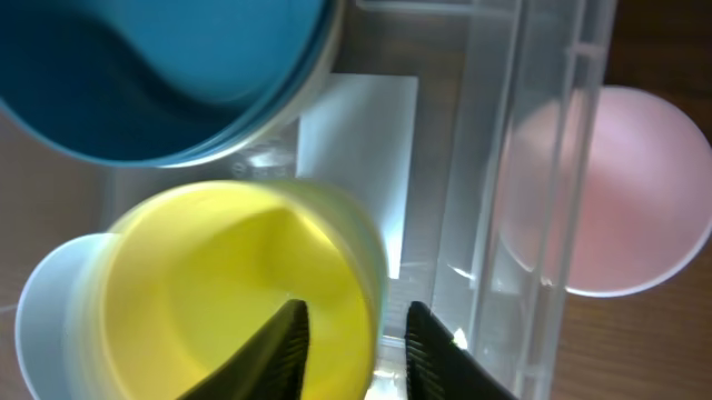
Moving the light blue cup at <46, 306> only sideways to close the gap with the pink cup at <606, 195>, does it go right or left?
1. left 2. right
2
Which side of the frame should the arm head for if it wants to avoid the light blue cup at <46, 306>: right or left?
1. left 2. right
2
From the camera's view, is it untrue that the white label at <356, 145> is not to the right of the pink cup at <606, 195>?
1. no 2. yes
1
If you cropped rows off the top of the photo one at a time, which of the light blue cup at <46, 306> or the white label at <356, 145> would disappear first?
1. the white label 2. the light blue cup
1
